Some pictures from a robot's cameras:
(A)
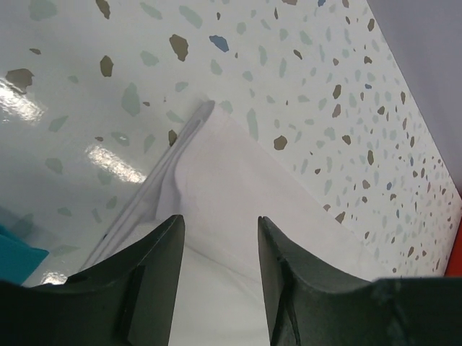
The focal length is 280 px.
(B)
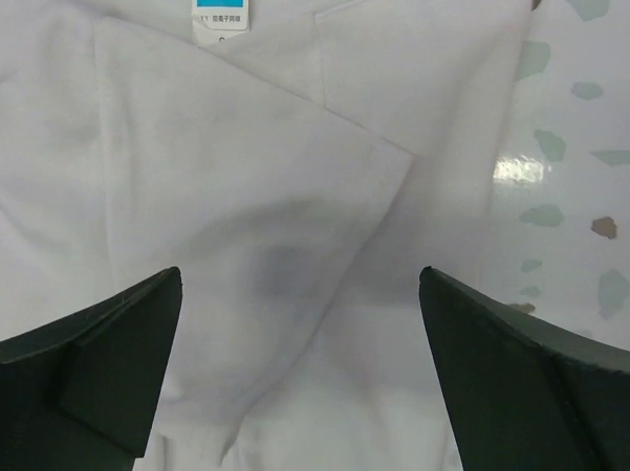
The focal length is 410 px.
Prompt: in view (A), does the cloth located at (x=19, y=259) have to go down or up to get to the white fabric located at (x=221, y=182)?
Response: up

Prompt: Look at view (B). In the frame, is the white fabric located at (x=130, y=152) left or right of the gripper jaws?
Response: left

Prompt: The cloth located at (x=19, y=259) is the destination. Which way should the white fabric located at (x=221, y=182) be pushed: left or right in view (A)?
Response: left

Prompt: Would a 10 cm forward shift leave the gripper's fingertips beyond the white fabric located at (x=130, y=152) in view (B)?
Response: yes

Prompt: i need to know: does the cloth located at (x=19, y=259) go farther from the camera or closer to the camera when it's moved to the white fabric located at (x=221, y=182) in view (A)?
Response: farther

